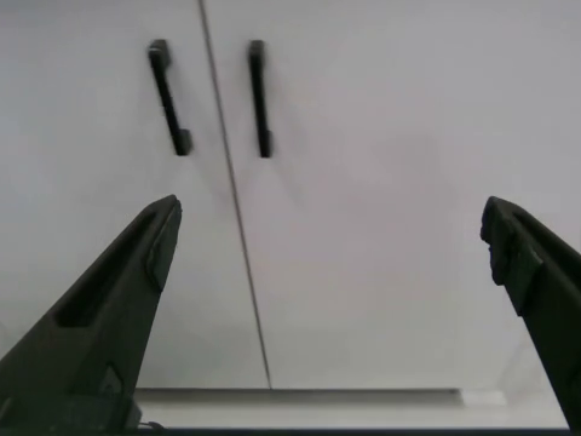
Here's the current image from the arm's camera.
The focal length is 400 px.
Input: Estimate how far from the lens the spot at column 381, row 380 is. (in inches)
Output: Approx. 26.8 inches.
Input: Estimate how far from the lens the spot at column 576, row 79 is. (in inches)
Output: Approx. 13.1 inches.
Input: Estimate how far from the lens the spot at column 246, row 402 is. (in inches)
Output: Approx. 27.4 inches.
